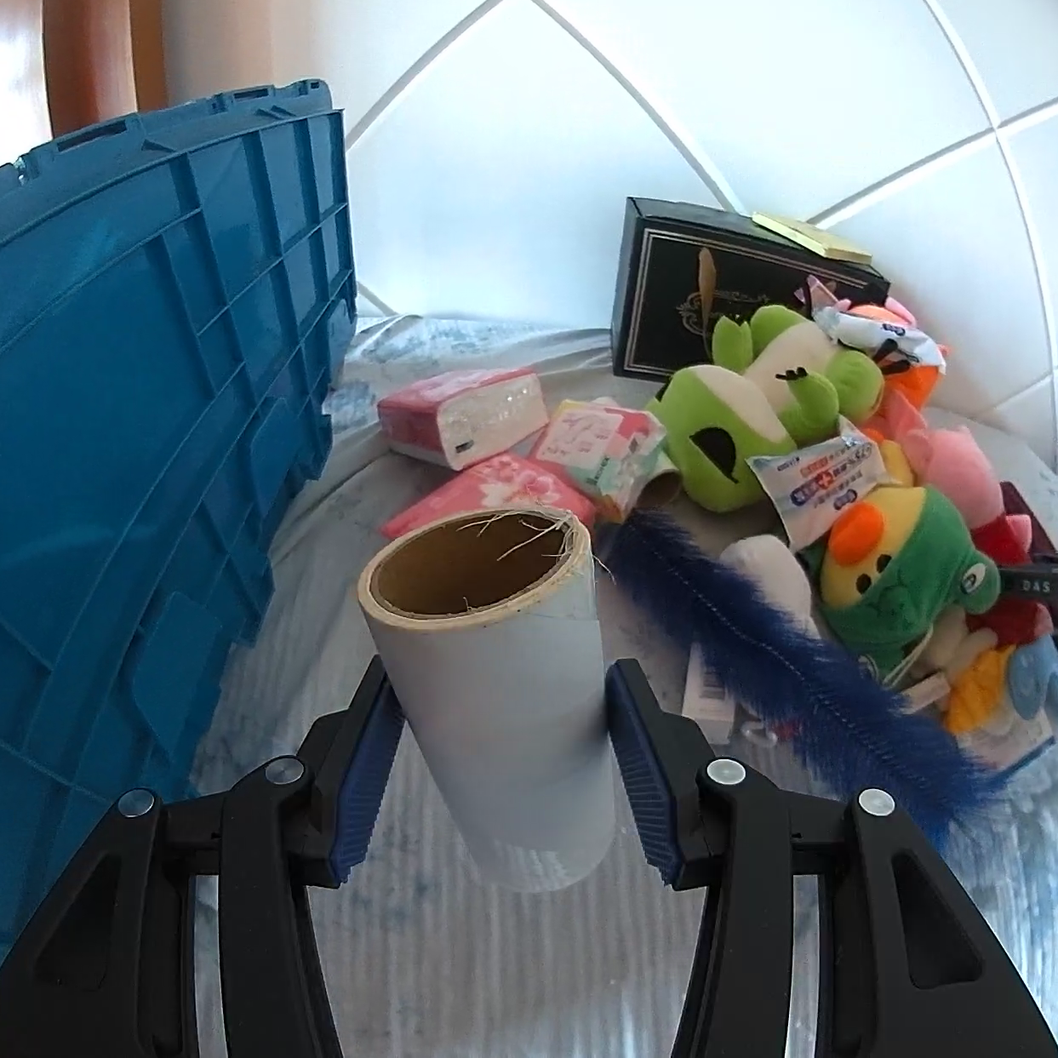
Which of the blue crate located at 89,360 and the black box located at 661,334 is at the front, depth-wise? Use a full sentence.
In the depth comparison of the blue crate located at 89,360 and the black box located at 661,334, the closer one is the blue crate.
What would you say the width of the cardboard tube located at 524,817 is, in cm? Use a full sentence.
Edge to edge, the cardboard tube located at 524,817 spans 4.1 centimeters.
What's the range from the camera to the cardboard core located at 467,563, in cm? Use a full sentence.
The cardboard core located at 467,563 sits 12.2 centimeters from the camera.
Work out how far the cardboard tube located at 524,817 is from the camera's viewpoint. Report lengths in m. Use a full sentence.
The distance from the camera to the cardboard tube located at 524,817 is 0.105 meters.
